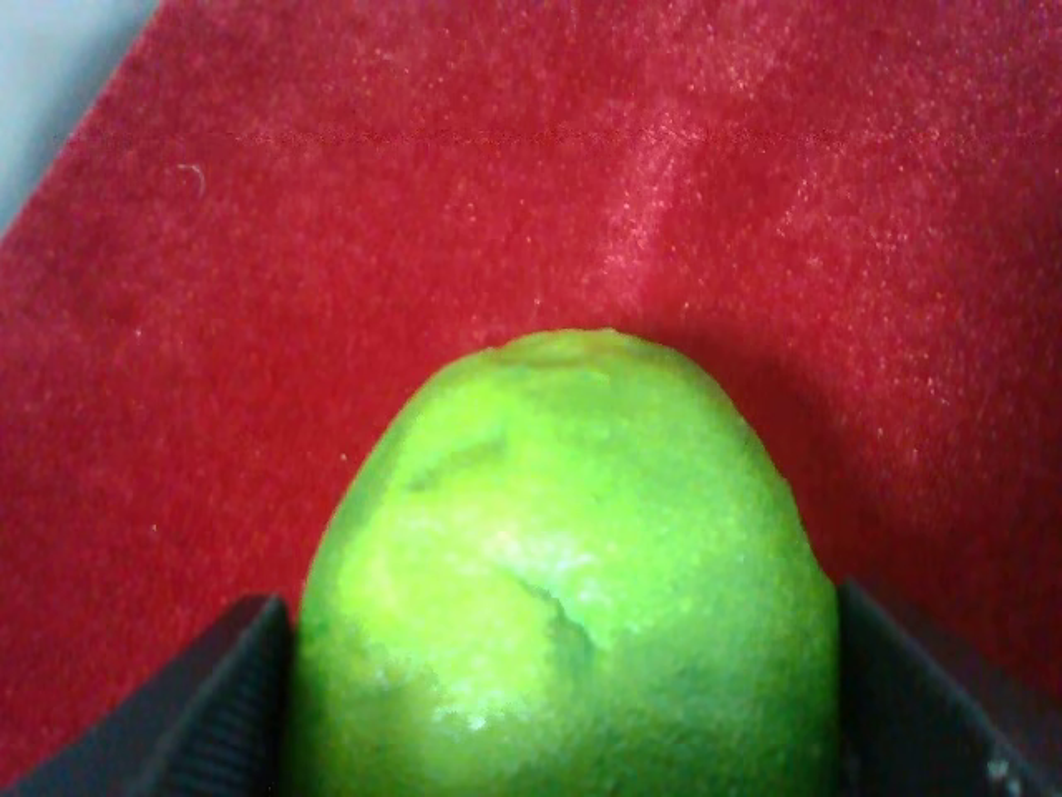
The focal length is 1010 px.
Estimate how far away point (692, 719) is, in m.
0.091
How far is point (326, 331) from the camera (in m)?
0.174
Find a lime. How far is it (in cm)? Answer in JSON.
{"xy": [565, 581], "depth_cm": 9.3}
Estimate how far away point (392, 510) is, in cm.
10.1
